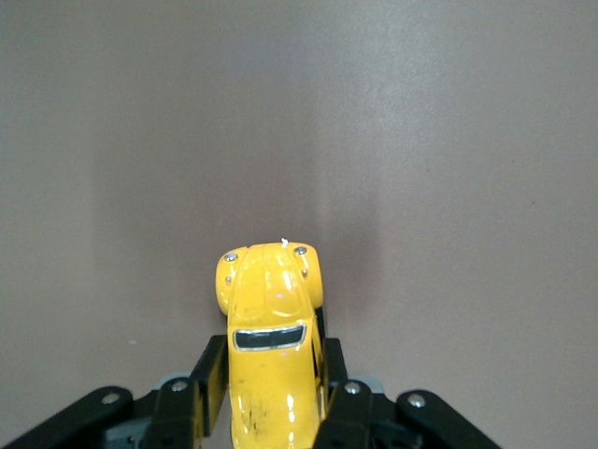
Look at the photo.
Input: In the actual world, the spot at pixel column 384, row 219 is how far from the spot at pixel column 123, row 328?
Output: 5.6in.
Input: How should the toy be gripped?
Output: Gently, by its sides
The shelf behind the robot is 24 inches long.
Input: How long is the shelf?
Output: 24 inches
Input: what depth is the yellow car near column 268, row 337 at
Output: 5.6in.
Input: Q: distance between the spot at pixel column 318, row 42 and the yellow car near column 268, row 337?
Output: 5.7in.
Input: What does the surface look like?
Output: It is a plain, smooth grey surface with a slight sheen.
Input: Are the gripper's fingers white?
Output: No, the gripper's fingers are black.
